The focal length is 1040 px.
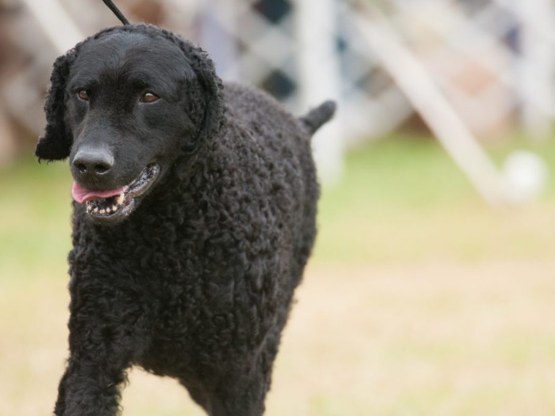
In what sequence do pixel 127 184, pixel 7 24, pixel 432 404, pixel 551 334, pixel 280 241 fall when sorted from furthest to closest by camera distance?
pixel 7 24 → pixel 551 334 → pixel 432 404 → pixel 280 241 → pixel 127 184

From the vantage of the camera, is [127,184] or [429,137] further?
[429,137]

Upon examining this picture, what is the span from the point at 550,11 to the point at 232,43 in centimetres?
567

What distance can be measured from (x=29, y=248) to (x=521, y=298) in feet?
14.6

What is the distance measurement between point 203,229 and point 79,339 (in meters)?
0.56

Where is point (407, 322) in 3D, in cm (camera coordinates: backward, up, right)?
(-724, -80, 91)

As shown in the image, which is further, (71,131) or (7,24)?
(7,24)

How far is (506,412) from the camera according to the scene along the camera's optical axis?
526 centimetres

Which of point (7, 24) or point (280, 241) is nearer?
point (280, 241)

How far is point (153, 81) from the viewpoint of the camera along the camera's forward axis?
11.0ft

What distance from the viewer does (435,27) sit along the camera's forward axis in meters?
15.8

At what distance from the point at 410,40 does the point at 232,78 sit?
334 centimetres

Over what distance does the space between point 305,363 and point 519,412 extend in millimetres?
1539

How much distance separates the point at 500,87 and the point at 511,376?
36.7 feet

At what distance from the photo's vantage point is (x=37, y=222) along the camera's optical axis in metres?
10.6

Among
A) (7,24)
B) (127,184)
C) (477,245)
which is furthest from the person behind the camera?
(7,24)

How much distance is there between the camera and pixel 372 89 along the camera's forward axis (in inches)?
647

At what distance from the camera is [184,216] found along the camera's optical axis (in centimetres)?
360

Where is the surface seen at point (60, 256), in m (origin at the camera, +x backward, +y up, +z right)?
(-9.26, -0.44, -1.94)

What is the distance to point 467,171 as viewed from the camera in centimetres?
1160

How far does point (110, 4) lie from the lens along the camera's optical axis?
394cm

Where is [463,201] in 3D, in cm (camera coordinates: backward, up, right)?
(-1134, 7, 203)

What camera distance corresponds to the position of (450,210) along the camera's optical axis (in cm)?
1099
